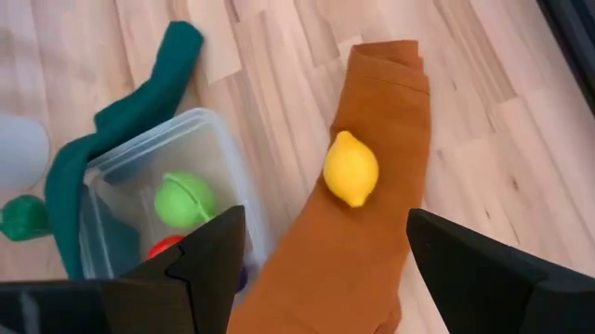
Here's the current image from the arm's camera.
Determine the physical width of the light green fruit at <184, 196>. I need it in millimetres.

57 millimetres

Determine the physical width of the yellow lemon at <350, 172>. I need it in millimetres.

45 millimetres

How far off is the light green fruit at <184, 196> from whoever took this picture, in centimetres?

26.6 centimetres

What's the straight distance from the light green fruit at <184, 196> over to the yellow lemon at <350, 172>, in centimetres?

14.6 centimetres

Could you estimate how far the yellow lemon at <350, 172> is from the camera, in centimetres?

23.5 centimetres

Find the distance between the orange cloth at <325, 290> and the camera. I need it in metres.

0.213 metres

